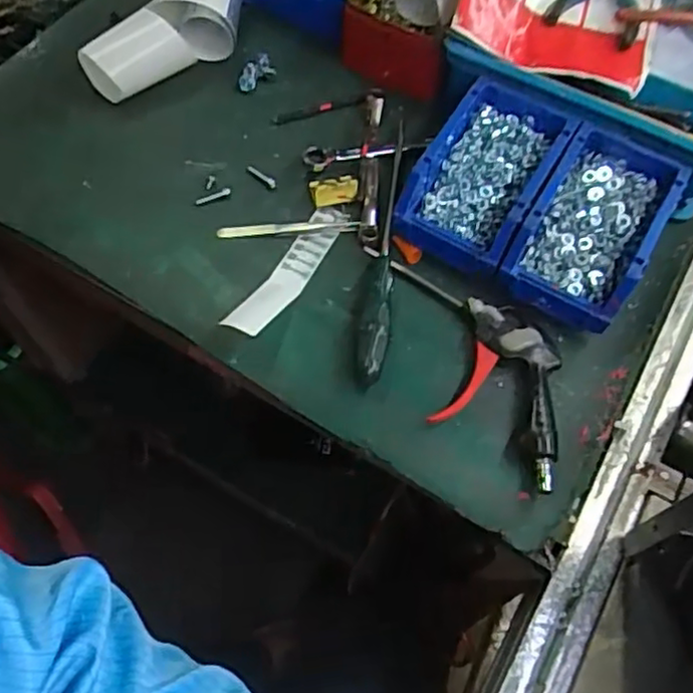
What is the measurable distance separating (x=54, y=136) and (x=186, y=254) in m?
0.200

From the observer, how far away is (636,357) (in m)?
0.585

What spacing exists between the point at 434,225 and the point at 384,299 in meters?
0.093

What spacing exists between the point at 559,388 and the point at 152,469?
2.297 ft

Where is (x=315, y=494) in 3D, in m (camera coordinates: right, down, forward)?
(-0.044, 0.215, 1.000)

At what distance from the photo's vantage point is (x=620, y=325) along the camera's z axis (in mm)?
600

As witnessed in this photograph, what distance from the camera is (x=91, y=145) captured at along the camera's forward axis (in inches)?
26.68

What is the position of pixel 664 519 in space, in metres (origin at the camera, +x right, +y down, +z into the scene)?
(0.221, 0.121, 0.481)

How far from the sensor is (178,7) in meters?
0.686

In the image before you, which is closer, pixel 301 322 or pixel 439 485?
pixel 439 485

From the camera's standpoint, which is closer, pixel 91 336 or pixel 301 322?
pixel 301 322

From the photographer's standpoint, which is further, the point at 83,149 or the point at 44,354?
the point at 44,354

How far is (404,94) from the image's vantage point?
2.352ft

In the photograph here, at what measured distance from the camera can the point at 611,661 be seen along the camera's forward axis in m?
0.490

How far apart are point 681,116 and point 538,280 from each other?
238 millimetres

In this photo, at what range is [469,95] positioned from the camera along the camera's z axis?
2.053 ft

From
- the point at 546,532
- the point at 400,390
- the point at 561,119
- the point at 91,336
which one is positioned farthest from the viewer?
the point at 91,336

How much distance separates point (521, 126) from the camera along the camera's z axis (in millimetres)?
633

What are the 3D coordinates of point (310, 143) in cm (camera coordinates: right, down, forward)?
(-3.5, -19.8, 67.1)

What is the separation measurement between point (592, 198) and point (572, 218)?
0.027 metres

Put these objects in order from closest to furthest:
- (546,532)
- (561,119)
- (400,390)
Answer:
(546,532), (400,390), (561,119)

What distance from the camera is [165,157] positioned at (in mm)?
670

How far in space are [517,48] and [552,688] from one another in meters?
0.557
